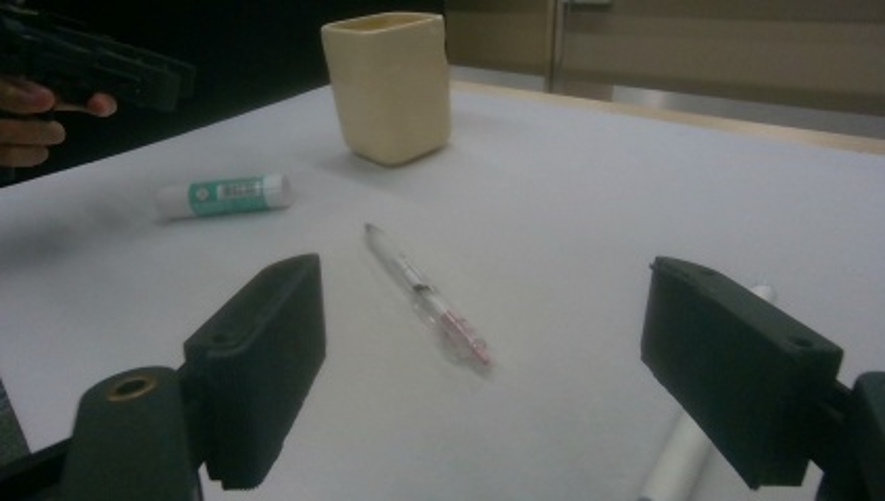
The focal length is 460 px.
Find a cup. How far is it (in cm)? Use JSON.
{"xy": [383, 46], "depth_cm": 34.2}
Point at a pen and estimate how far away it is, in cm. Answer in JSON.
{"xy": [447, 320], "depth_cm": 23.3}
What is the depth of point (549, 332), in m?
0.22
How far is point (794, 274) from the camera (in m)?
0.24
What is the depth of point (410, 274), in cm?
26.2
